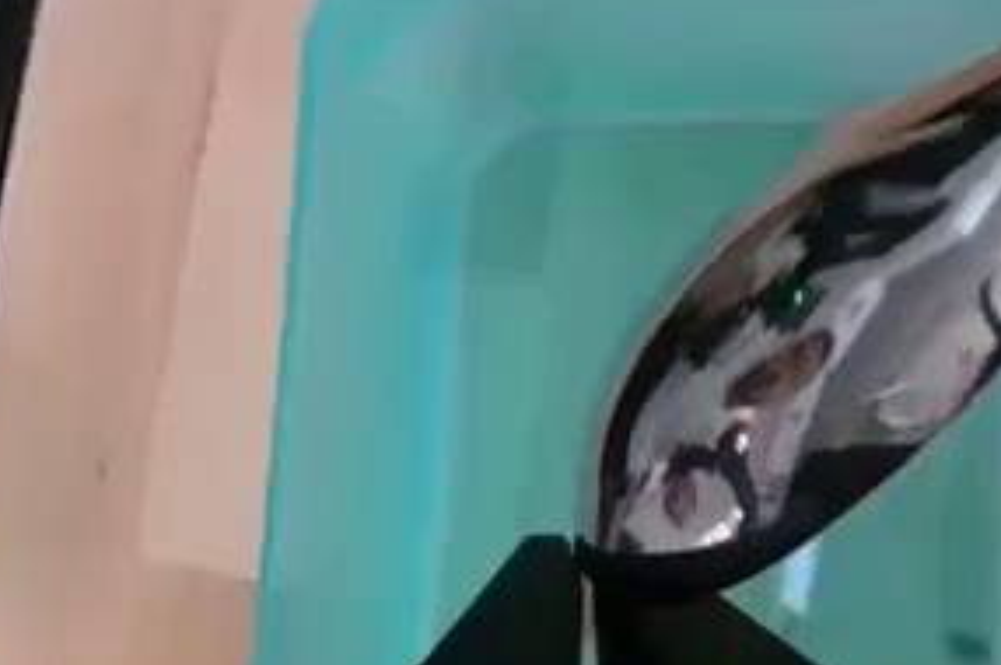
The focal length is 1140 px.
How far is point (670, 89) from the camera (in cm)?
23.3
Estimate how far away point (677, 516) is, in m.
0.09
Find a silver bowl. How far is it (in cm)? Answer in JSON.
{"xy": [880, 390], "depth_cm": 8.8}
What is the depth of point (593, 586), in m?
0.09
